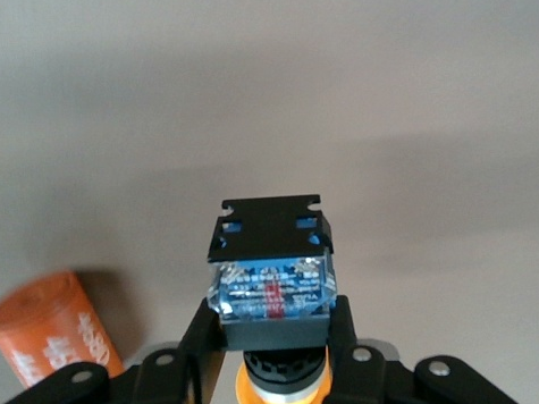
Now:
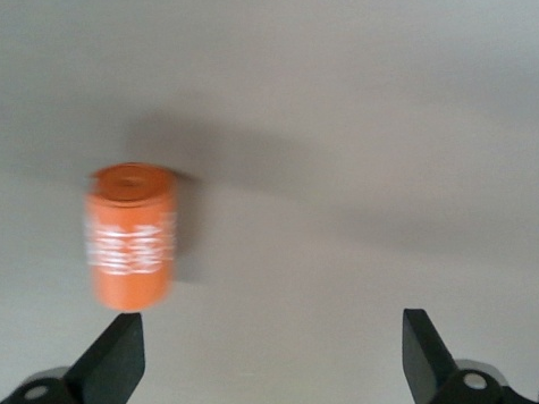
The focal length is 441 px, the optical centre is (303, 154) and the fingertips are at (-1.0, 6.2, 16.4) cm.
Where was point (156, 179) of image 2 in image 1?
[54, 287]
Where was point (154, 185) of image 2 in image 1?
[54, 293]
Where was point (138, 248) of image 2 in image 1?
[54, 363]
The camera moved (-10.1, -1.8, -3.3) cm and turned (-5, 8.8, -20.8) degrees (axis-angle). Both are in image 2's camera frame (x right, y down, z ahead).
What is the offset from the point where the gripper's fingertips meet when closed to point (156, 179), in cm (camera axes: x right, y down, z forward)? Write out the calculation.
In image 1: (54, 287)
Lens distortion: small
Corrected for the turn = (54, 287) rotated by (5, -8.8, 20.8) degrees = (-68, 141)
Parallax in x = -68 - 156 = -224 px
Pixels from centre = -68 - 303 = -371 px
Depth = (focal length * move right - pixels from centre * move ahead) / parallax = (441 * (-10.1) - (-371) * (-3.3)) / (-224) = (-4454.1 - 1224.3) / (-224) = -5678.4 / (-224) = 25.3 cm
Right of the camera = (x - centre x) * depth / focal length = (156 - 303) * 25.3 / 441 = -8.4 cm
Down from the camera = (y - centre y) * depth / focal length = (179 - 154) * 25.3 / 441 = 1.4 cm
From the fingertips = (right, down, depth) - fingertips = (-8.4, 1.4, 25.3) - (-1.0, 6.2, 16.4) = (-7.4, -4.8, 8.9) cm
Between the fingers? no
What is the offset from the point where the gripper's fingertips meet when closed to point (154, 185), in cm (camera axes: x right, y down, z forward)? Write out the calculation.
In image 1: (54, 293)
Lens distortion: small
Corrected for the turn = (54, 293) rotated by (5, -8.8, 20.8) degrees = (-70, 147)
Parallax in x = -70 - 154 = -224 px
Pixels from centre = -70 - 303 = -373 px
Depth = (focal length * move right - pixels from centre * move ahead) / parallax = (441 * (-10.1) - (-373) * (-3.3)) / (-224) = (-4454.1 - 1230.9) / (-224) = -5685 / (-224) = 25.4 cm
Right of the camera = (x - centre x) * depth / focal length = (154 - 303) * 25.4 / 441 = -8.6 cm
Down from the camera = (y - centre y) * depth / focal length = (185 - 154) * 25.4 / 441 = 1.8 cm
From the fingertips = (right, down, depth) - fingertips = (-8.6, 1.8, 25.4) - (-1.0, 6.2, 16.4) = (-7.6, -4.4, 9.0) cm
Between the fingers? no
